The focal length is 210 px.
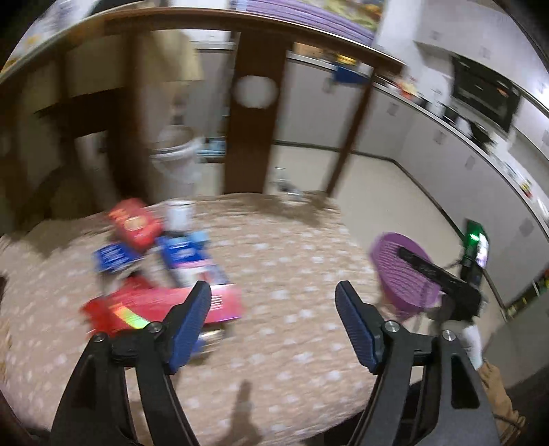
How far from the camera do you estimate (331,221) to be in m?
0.416

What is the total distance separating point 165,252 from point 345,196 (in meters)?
1.239

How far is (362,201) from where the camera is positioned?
4.339 feet

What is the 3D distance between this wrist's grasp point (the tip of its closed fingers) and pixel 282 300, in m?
0.169

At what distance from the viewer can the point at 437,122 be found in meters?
1.391

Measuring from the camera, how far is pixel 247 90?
0.252 m

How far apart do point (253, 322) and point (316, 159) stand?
1540 mm

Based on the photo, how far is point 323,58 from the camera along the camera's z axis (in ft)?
4.730

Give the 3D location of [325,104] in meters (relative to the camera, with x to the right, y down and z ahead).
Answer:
(0.409, -0.970, 1.422)

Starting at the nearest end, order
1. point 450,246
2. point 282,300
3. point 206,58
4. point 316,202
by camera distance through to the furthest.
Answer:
point 282,300 < point 316,202 < point 206,58 < point 450,246

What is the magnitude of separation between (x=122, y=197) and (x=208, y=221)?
0.169m

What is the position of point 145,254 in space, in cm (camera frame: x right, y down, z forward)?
(-19.3, 4.0, 27.6)

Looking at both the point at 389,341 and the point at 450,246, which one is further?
the point at 450,246

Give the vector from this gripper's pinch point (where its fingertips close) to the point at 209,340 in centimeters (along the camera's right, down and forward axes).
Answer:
(-7.5, 9.8, 8.4)

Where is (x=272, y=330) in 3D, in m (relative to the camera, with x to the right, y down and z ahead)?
(-0.002, 0.133, 0.252)

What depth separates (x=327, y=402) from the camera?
18.7cm

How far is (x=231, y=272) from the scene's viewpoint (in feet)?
0.992

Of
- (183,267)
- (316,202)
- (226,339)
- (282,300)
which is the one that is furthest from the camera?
(316,202)

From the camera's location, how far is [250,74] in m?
0.236

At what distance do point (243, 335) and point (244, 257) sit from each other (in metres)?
0.125

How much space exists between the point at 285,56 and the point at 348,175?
4.699 ft

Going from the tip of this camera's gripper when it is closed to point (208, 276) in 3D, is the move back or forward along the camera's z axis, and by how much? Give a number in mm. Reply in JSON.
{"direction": "forward", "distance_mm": 128}

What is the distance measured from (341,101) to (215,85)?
97.8 cm

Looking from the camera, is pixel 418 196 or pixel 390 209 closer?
pixel 390 209

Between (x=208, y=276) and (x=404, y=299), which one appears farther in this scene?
(x=404, y=299)

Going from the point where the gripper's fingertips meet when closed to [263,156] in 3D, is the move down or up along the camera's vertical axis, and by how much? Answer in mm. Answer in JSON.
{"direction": "up", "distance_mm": 152}

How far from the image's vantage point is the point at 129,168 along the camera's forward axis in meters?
0.251
